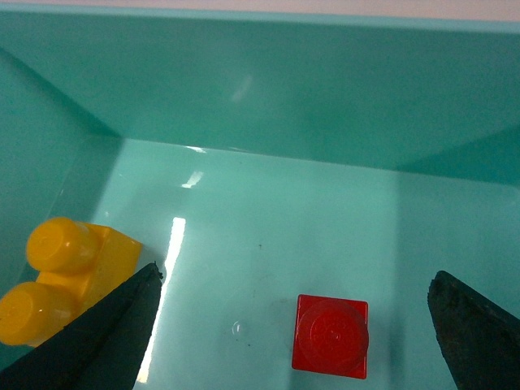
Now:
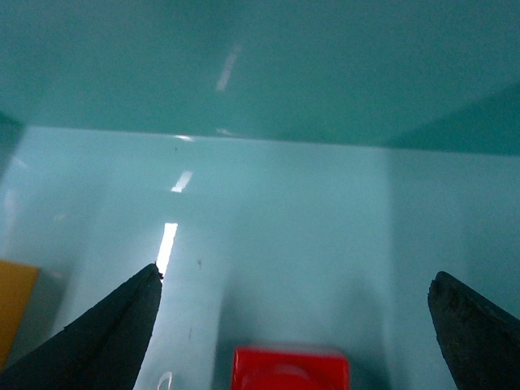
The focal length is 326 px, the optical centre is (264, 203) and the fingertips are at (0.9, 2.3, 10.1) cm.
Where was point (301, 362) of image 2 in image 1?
[340, 303]
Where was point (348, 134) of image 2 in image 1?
[358, 157]
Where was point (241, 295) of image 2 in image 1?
[289, 269]
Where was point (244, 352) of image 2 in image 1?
[304, 296]
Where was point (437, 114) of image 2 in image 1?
[438, 147]
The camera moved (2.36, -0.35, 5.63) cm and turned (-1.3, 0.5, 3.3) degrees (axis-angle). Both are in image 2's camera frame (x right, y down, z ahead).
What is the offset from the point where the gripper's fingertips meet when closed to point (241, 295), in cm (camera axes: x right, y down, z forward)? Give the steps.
In image 1: (289, 269)
Lens distortion: small
Corrected for the turn = (289, 269) rotated by (1.3, -0.5, -3.3) degrees = (290, 260)
Disparity in x = 290 - 241 = 49 px
Pixels from centre = 290 - 264 = 26 px
Depth = (focal length * move right - pixels from centre * move ahead) / disparity = (326 * 2.36 - 26 * 5.63) / 49 = (769.36 - 146.38) / 49 = 622.98 / 49 = 12.7 cm
Right of the camera = (x - centre x) * depth / focal length = (241 - 264) * 12.7 / 326 = -0.9 cm
Down from the camera = (y - centre y) * depth / focal length = (295 - 203) * 12.7 / 326 = 3.6 cm
From the fingertips = (right, down, depth) - fingertips = (-0.9, 3.6, 12.7) - (0.9, 2.3, 10.1) = (-1.8, 1.3, 2.6) cm
Is that point where the fingertips would close? no
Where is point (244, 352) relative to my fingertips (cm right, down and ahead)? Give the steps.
In image 1: (304, 296)
Lens distortion: small
Corrected for the turn = (304, 296) rotated by (1.3, -0.5, -3.3) degrees = (306, 286)
Disparity in y = 286 - 352 = -66 px
Pixels from centre = 286 - 203 = 83 px
Depth = (focal length * move down - pixels from centre * move ahead) / disparity = (326 * (-0.35) - 83 * 5.63) / (-66) = (-114.1 - 467.29) / (-66) = -581.39 / (-66) = 8.8 cm
Right of the camera = (x - centre x) * depth / focal length = (244 - 264) * 8.8 / 326 = -0.5 cm
Down from the camera = (y - centre y) * depth / focal length = (352 - 203) * 8.8 / 326 = 4.0 cm
From the fingertips = (right, down, depth) - fingertips = (-0.5, 4.0, 8.8) - (0.9, 2.3, 10.1) = (-1.4, 1.7, -1.3) cm
Is that point where the fingertips would close? yes
